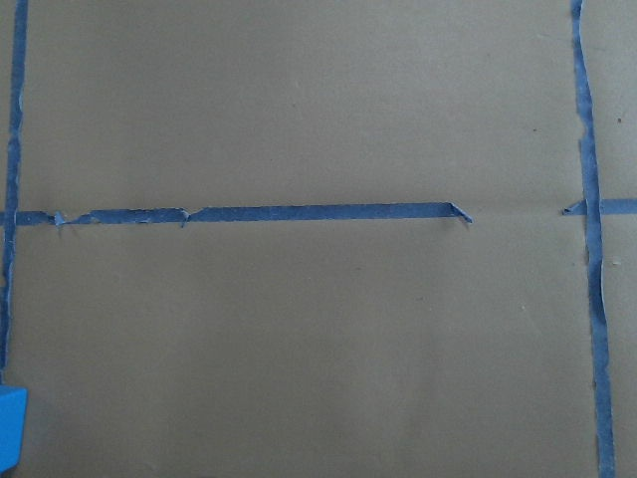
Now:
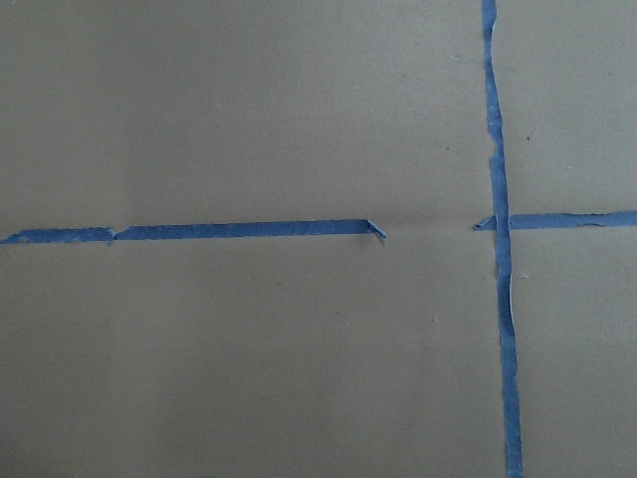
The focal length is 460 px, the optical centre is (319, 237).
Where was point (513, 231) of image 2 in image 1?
[604, 216]
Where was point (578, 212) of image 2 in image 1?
out of view
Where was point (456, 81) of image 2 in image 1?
[543, 60]
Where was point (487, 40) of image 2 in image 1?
[575, 18]
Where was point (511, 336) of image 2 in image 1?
[602, 325]
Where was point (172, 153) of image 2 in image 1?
[247, 133]
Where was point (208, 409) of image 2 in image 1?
[285, 396]
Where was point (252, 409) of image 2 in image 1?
[331, 397]
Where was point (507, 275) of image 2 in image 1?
[598, 261]
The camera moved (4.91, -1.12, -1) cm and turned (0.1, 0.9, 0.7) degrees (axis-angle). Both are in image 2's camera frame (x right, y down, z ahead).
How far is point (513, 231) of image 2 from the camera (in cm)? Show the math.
Match in image 1: (604, 216)
Lens distortion: small
Without the rotation = (604, 216) rotated by (-0.1, -0.9, -0.7) degrees = (594, 214)
Shift in x = 594 - 513 = 81 px
Pixels from centre = 594 - 319 = 275 px
Depth = (focal length * move right - pixels from centre * move ahead) / shift = (460 * 4.91 - 275 * (-1)) / 81 = (2258.6 - (-275)) / 81 = 2533.6 / 81 = 31.3 cm
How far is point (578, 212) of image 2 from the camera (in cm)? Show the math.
Match in image 1: out of view, so can't triangulate
Depth: about 30.9 cm
